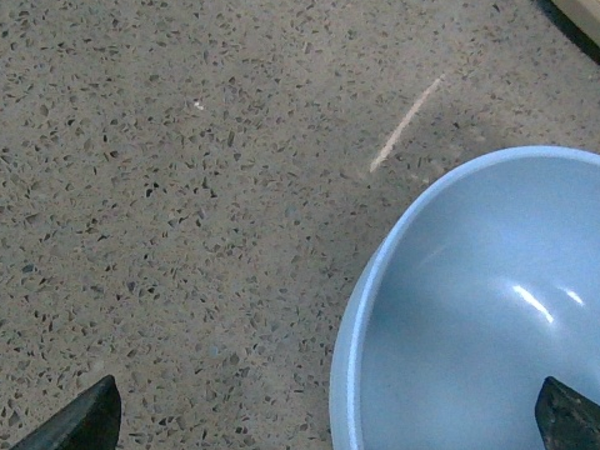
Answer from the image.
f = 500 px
Input: whats the distance to the blue bowl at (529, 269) from the gripper fingers
I need it in cm.
Output: About 10.3 cm
